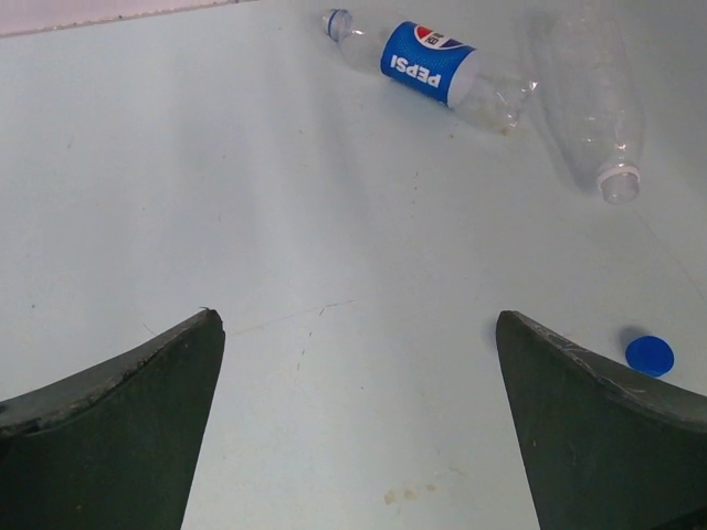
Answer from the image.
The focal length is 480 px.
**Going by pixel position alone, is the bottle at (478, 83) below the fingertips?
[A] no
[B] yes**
A

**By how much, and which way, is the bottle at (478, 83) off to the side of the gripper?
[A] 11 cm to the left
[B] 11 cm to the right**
B

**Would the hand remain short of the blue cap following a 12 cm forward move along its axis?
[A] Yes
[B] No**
B

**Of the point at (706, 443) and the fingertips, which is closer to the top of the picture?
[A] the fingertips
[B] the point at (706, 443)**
A

